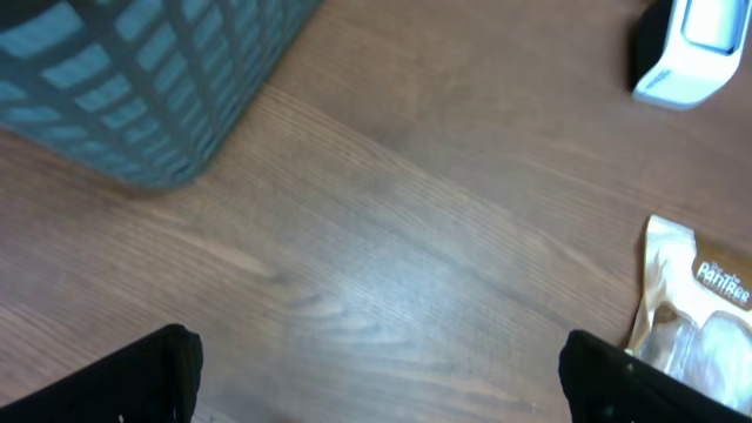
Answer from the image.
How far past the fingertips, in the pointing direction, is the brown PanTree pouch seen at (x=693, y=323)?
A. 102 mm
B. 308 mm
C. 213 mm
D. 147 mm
C.

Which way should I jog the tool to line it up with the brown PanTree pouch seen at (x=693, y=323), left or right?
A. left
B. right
B.

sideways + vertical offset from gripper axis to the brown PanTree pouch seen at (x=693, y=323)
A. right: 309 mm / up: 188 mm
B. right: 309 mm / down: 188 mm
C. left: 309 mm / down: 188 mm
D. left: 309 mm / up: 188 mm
B.

